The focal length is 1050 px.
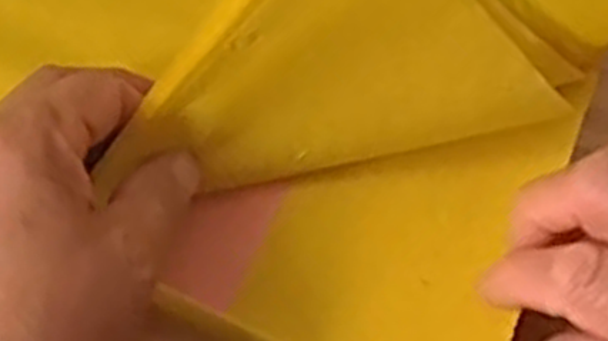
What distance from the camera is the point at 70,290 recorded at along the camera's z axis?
10.60 inches

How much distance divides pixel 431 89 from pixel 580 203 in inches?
2.26

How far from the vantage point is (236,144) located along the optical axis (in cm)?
33.5

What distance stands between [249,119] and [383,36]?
4.9 centimetres

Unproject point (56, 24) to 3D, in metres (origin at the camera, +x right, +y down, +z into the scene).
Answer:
(-0.088, -0.052, 0.368)

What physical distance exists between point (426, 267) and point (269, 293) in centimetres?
5.3

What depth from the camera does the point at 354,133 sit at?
1.123 feet

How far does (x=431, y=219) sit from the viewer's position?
1.184ft

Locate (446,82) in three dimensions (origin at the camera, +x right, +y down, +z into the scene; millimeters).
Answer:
(44, -28, 336)

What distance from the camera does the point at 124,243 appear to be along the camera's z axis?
28.6cm

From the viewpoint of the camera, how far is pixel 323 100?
333mm

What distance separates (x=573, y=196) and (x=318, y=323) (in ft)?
0.281

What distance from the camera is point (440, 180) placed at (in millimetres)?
367

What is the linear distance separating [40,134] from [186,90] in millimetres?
51

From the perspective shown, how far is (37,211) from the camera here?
273 millimetres

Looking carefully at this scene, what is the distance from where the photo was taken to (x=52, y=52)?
0.362 metres

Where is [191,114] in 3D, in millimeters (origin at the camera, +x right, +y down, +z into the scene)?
(-35, -17, 323)
